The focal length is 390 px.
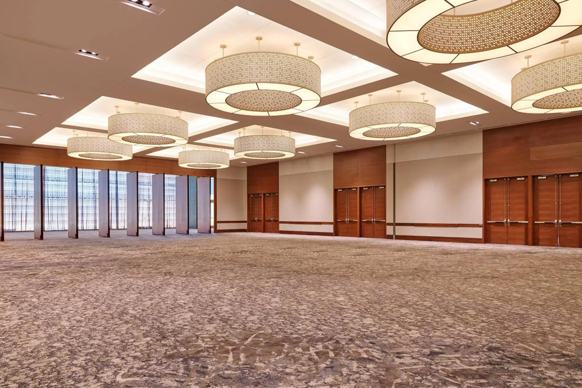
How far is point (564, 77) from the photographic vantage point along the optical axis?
7.70 meters

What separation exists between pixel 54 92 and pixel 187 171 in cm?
1240

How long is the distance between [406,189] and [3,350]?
16.0 meters

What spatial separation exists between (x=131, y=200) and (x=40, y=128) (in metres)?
7.10

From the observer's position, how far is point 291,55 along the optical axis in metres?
7.43

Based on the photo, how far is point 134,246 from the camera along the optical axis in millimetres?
12686

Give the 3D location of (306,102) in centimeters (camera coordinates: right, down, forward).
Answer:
(34, -202, 874)

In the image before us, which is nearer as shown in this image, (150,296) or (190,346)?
(190,346)

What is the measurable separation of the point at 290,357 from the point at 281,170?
787 inches

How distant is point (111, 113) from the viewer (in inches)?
540

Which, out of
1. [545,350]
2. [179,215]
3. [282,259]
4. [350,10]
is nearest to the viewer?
[545,350]

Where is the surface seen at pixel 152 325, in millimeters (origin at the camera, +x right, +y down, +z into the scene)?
(-1306, 1240, 3684)

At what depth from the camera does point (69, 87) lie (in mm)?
9690

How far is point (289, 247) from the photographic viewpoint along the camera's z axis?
40.4 feet

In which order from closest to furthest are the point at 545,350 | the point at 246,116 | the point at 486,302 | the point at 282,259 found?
the point at 545,350, the point at 486,302, the point at 282,259, the point at 246,116

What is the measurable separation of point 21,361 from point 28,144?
17345 millimetres

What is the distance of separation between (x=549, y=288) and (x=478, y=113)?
27.7ft

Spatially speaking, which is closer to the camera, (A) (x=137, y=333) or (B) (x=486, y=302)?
(A) (x=137, y=333)

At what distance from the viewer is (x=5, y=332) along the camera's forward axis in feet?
11.3

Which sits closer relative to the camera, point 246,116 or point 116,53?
point 116,53

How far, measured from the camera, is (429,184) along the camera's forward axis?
16.5 meters

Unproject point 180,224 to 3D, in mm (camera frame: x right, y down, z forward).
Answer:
(-6341, 1731, 22461)

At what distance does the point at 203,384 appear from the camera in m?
2.44
